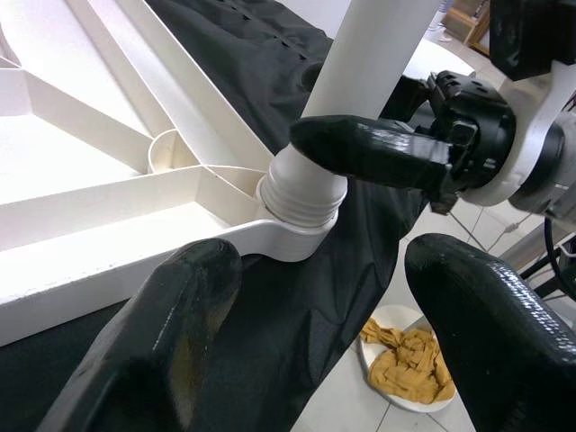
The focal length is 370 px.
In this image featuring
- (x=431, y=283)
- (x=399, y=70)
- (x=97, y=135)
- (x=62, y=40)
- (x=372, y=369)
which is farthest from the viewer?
(x=372, y=369)

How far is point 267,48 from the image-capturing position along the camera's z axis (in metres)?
0.461

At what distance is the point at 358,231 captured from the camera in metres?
0.313

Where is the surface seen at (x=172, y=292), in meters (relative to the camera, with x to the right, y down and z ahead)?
(-0.022, 0.014, 0.067)

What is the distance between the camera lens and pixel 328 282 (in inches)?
10.61

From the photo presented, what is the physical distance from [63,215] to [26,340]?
0.197 ft

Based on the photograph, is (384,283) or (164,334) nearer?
(164,334)

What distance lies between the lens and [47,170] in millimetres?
220

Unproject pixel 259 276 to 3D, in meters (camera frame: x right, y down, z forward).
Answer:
(-0.021, 0.041, 0.243)

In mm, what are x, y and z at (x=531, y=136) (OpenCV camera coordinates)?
(114, -38, 173)

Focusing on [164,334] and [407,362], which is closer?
[164,334]

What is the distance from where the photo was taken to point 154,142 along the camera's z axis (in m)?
0.233

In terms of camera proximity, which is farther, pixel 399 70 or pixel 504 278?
pixel 399 70

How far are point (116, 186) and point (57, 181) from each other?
52 mm

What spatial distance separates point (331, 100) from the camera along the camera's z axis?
18.4 centimetres

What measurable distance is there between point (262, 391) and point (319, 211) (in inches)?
4.26

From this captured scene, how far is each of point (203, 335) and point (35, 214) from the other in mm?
145

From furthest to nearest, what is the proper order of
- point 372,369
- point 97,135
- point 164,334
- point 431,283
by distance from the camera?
point 372,369 > point 97,135 > point 431,283 > point 164,334

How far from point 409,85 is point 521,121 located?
0.071 meters

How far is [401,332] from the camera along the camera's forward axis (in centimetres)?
98.0

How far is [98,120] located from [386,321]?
92.8 cm

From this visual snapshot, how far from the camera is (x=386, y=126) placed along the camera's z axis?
0.173m

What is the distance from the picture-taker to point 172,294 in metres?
0.067
